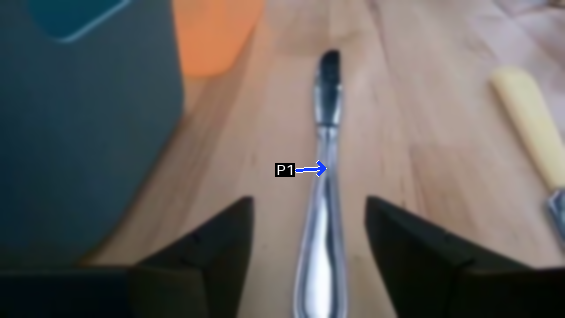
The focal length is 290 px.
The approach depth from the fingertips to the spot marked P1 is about forty-three millimetres.
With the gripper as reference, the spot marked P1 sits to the right.
